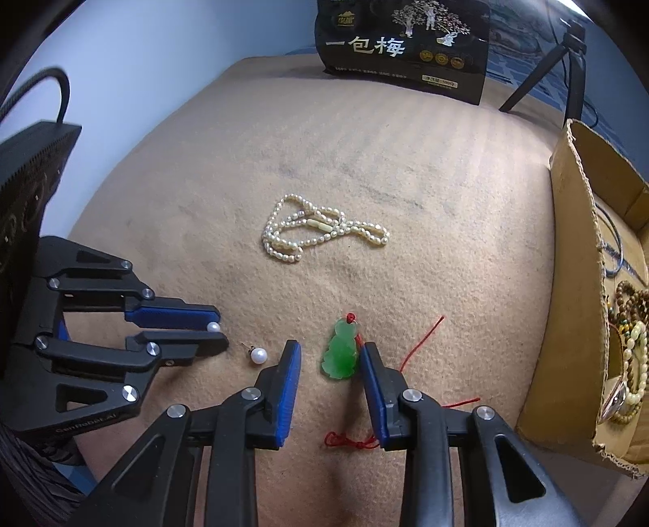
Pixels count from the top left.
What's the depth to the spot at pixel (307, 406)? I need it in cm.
11.5 centimeters.
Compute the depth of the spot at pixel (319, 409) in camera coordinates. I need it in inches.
4.5 inches.
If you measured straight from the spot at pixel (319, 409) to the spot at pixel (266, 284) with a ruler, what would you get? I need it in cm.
7.8 centimeters.
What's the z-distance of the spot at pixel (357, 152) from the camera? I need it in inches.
7.4 inches.
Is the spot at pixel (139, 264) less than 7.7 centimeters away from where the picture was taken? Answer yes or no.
No.
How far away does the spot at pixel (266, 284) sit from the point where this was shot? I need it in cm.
14.7 centimeters.
